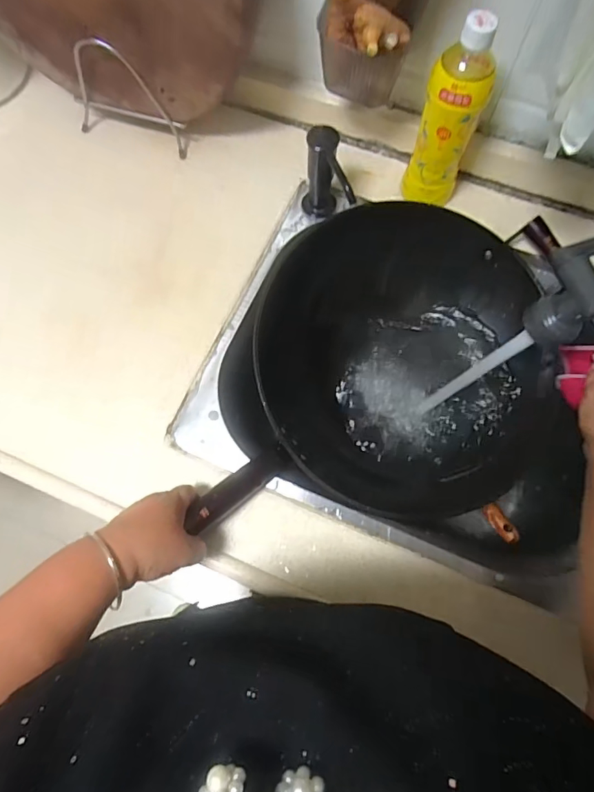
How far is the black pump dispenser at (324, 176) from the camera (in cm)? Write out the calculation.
Edges: (309, 129), (332, 214)
Actual size ≈ 10.9 cm
Size in the image = √((332 - 309)² + (214 - 129)²) = 88 px
Focal length ≈ 470 px
Depth = focal length × actual size / size in the image = 470 × 10.9 / 88 = 58.2 cm
